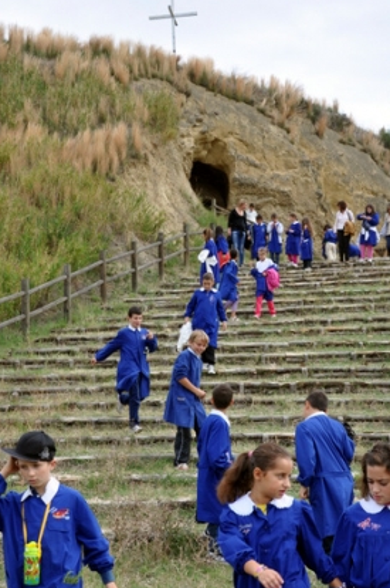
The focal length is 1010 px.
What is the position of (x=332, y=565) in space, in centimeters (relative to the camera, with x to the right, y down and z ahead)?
(58, 115, 420)

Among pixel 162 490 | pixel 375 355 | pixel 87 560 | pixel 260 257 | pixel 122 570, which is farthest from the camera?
pixel 260 257

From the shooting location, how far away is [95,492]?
30.2ft

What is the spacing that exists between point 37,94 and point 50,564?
24827mm

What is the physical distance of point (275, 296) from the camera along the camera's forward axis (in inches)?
754

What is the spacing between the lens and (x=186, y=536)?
782 cm

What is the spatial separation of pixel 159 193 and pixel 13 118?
423cm

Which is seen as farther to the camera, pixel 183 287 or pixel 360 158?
pixel 360 158

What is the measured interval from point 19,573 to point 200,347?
4.93 meters

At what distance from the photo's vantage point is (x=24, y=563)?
179 inches

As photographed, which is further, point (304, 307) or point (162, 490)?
point (304, 307)

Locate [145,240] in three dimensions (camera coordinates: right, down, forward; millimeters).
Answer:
(-1145, -1221, 23377)

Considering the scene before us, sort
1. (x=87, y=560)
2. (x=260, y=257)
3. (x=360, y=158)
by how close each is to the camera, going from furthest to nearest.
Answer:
(x=360, y=158) → (x=260, y=257) → (x=87, y=560)

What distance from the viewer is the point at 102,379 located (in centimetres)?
1403

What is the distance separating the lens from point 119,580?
7254mm

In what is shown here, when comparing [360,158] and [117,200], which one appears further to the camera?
[360,158]

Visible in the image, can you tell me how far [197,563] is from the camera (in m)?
7.55

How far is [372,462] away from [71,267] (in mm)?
16354

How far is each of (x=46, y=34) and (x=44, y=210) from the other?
42.8 ft

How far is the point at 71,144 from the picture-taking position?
25.1 metres

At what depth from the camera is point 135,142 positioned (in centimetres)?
2684

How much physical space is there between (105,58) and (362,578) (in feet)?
97.3

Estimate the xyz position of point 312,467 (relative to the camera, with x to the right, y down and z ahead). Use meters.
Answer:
(0.77, 1.13, 6.50)
